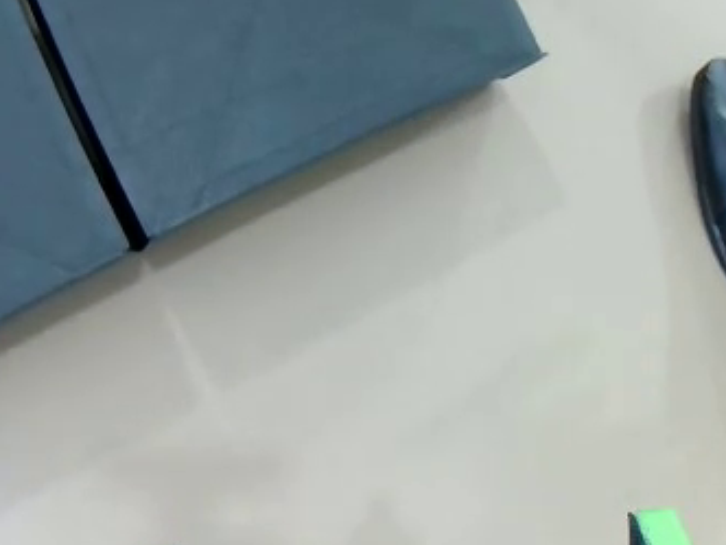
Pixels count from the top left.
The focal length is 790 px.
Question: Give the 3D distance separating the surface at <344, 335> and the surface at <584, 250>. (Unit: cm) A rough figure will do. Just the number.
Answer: 14

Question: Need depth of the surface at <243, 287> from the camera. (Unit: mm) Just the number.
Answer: 398

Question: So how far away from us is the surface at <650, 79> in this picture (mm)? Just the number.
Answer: 464

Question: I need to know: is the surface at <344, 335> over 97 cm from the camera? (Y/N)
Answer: N

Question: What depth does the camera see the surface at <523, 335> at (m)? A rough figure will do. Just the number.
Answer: 0.41

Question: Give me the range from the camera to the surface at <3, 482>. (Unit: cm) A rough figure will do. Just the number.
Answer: 36

